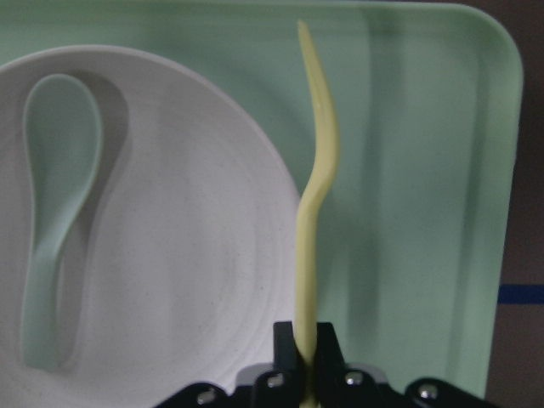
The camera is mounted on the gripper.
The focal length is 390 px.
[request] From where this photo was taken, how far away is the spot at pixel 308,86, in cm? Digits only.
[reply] 19.0
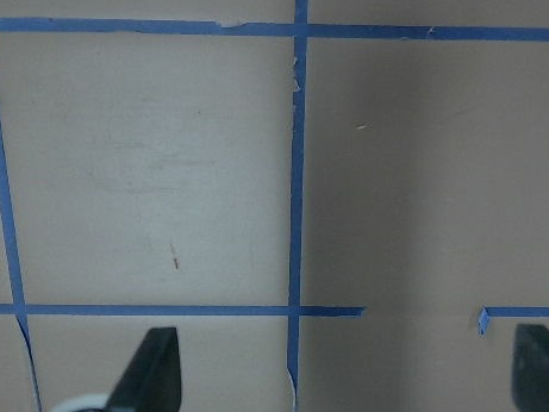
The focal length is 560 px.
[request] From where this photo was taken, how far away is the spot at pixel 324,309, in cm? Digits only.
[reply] 49.1
